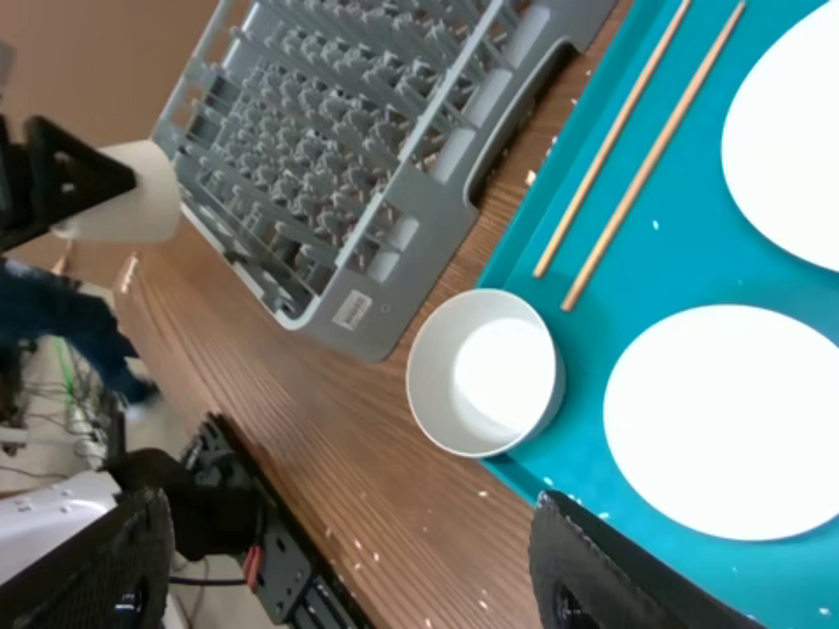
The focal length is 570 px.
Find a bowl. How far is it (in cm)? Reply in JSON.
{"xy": [483, 364], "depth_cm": 44.6}
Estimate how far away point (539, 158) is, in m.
0.472
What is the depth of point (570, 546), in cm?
7.8
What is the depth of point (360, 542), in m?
0.490
